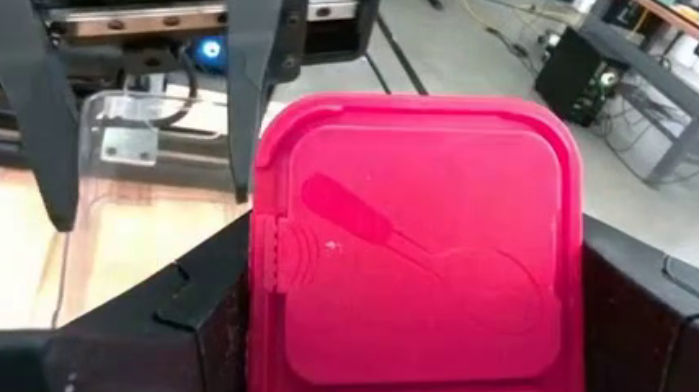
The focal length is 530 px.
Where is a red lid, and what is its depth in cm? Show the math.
Pixel: (418, 311)
Opposite edges: (250, 261), (578, 261)
Span in the image = 578 - 250 = 328 px
True span: about 4.8 cm
Distance from the camera = focal length * true span / span in the image = 530 * 4.8 / 328 = 7.8 cm
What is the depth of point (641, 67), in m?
3.127
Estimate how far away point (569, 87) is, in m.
3.332
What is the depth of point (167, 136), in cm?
54.5
